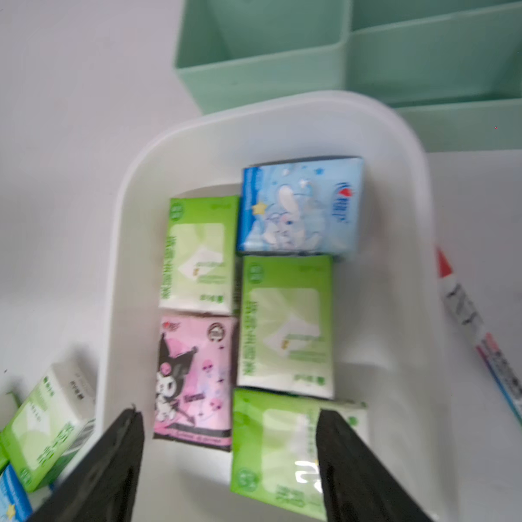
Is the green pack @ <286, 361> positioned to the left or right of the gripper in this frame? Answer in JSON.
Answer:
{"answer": "right"}
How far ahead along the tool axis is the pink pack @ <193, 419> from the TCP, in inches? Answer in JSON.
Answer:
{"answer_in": 2.1}
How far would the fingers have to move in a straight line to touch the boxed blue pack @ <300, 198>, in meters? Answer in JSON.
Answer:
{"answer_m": 0.122}
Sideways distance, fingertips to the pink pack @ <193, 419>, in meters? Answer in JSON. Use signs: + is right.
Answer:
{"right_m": -0.017}
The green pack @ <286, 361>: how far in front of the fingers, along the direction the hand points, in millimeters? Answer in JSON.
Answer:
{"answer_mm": 57}
